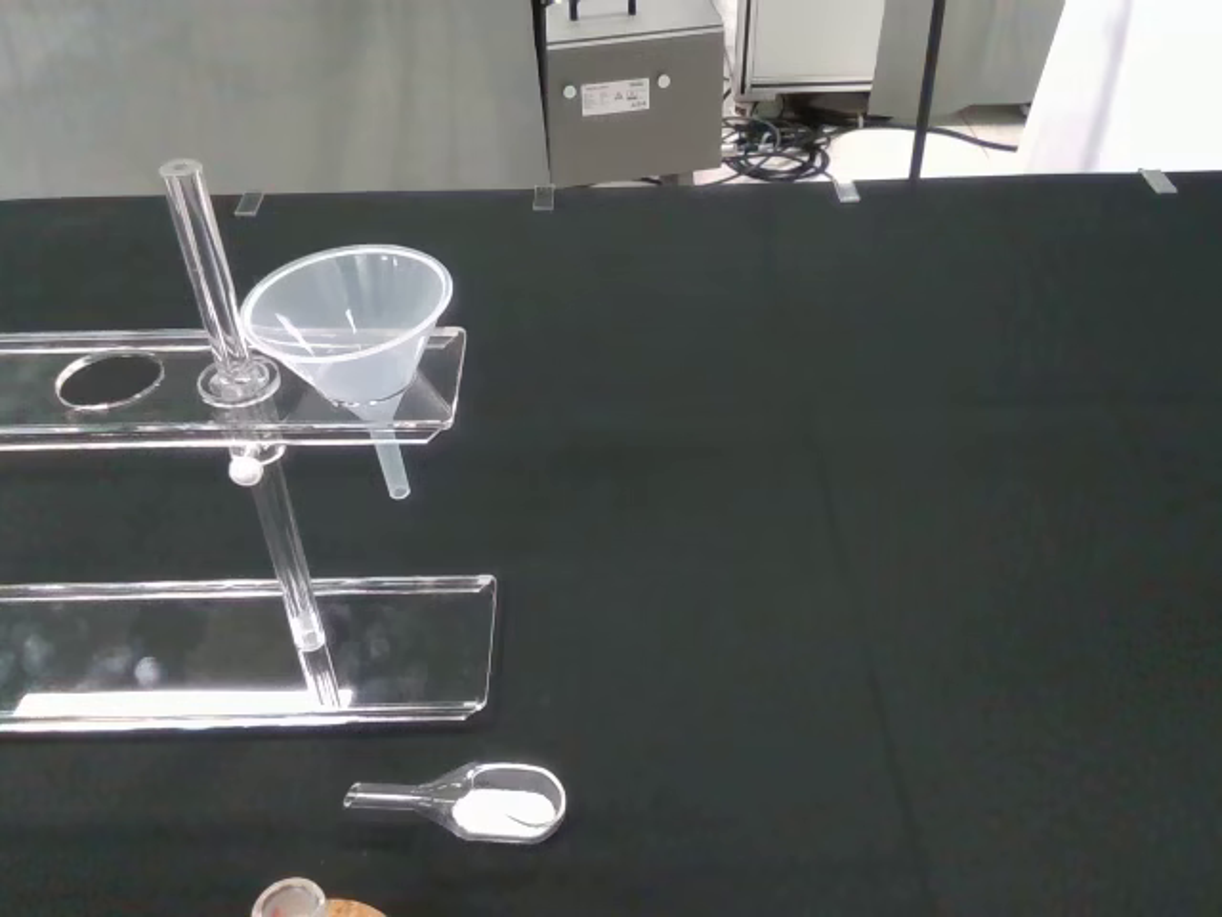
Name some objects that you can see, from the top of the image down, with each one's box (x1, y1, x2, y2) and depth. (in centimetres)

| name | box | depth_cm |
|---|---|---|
| gray metal box | [546, 0, 724, 185] | 172.8 |
| clear acrylic funnel stand | [0, 160, 496, 734] | 51.8 |
| clear plastic funnel | [241, 245, 453, 499] | 52.9 |
| clear glass scoop | [344, 762, 567, 844] | 56.0 |

